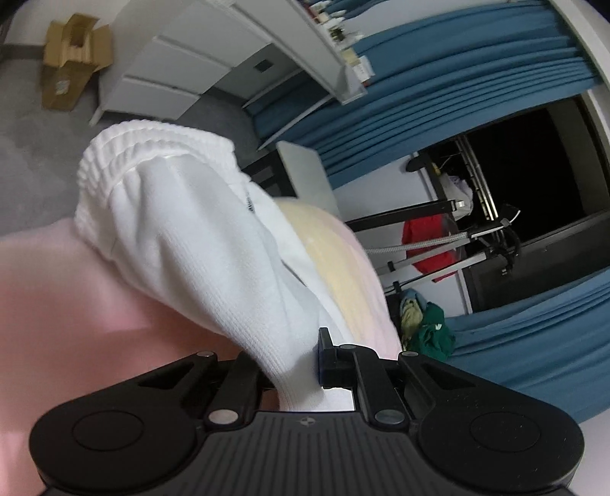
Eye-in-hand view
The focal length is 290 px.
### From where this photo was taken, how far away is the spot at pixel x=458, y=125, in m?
Depth: 1.477 meters.

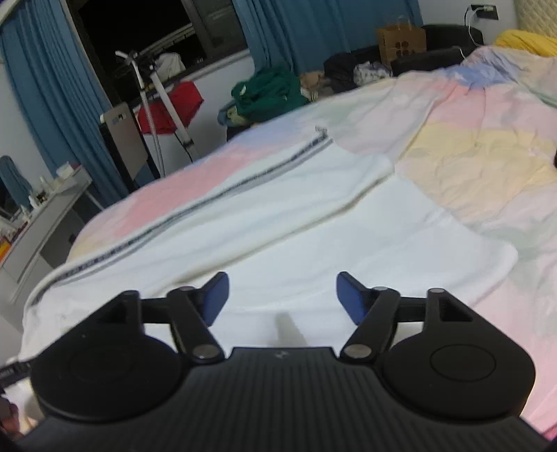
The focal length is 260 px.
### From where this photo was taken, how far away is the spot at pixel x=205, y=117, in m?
Depth: 1.742 meters.

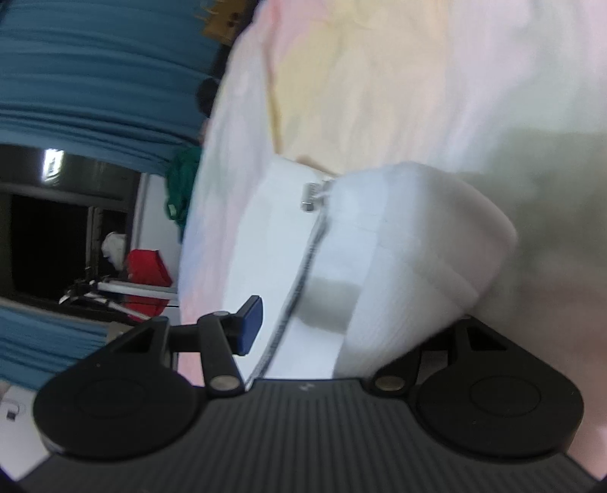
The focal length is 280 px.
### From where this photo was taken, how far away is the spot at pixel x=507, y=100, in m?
Depth: 0.092 meters.

